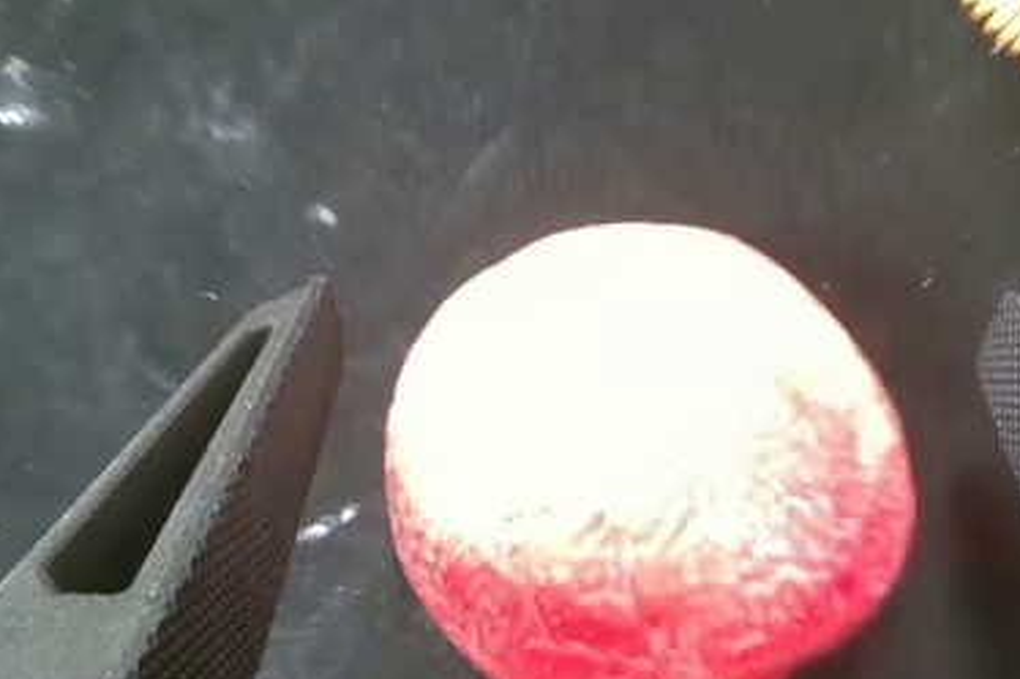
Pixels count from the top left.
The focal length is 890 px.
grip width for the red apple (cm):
5.9
